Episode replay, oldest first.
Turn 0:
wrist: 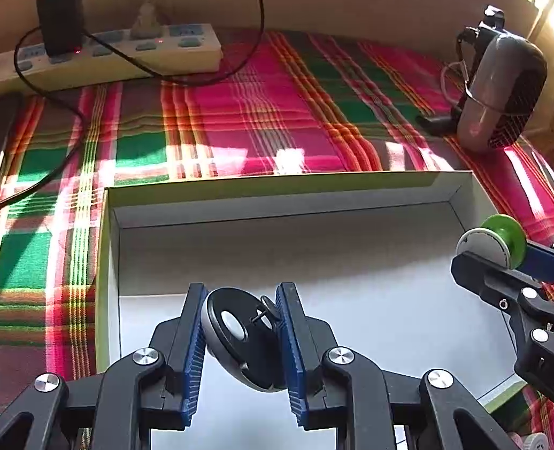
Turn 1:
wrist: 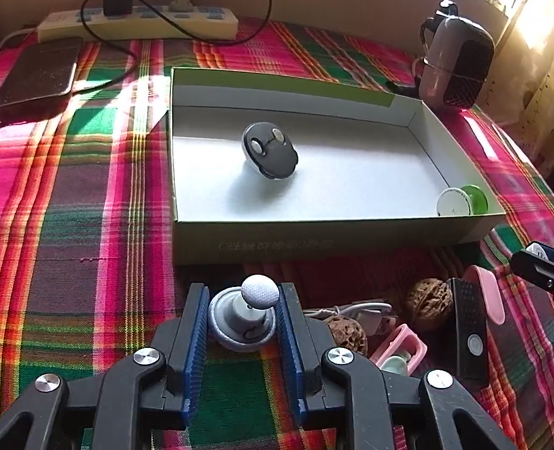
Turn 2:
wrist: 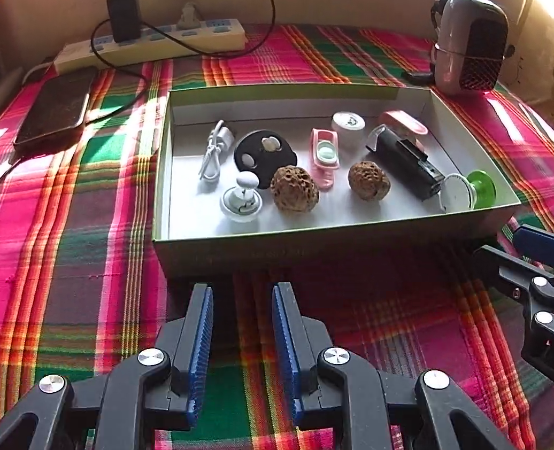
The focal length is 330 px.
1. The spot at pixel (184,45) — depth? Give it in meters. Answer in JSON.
{"result_m": 0.348}
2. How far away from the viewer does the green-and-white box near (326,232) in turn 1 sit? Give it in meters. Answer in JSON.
{"result_m": 0.164}
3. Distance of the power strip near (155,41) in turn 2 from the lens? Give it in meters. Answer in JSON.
{"result_m": 0.342}
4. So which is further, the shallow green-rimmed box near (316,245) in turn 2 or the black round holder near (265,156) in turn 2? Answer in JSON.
{"result": "black round holder"}
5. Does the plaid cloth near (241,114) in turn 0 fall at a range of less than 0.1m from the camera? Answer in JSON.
{"result": false}
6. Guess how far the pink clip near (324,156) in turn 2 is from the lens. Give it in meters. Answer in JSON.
{"result_m": 0.213}
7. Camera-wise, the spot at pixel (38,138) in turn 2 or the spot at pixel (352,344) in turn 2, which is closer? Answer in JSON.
{"result": "spot at pixel (352,344) in turn 2"}
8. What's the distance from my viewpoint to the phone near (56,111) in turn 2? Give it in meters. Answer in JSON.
{"result_m": 0.255}
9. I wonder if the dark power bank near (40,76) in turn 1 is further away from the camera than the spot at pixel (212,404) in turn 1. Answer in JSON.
{"result": true}
